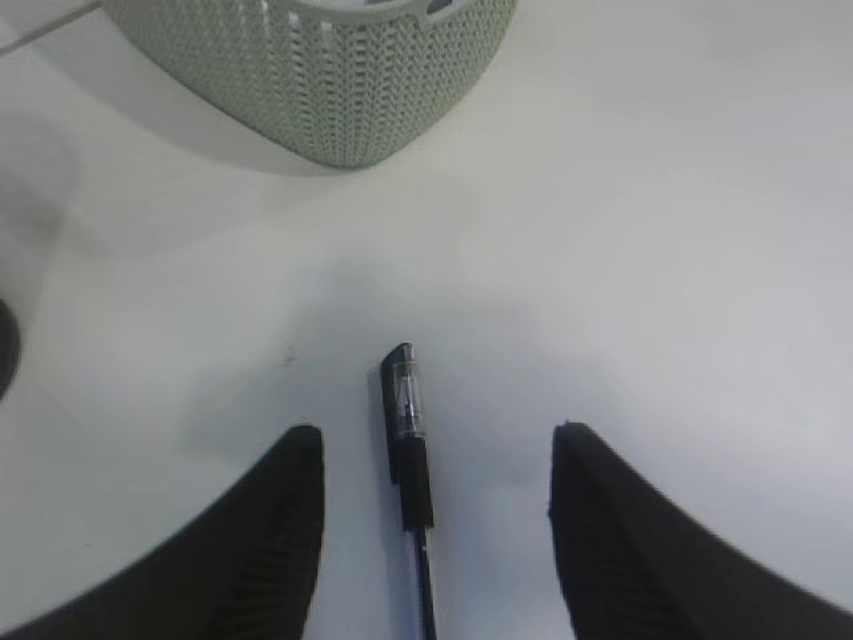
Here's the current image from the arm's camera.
The depth of the pen at pixel (411, 460) is 22.9 cm.
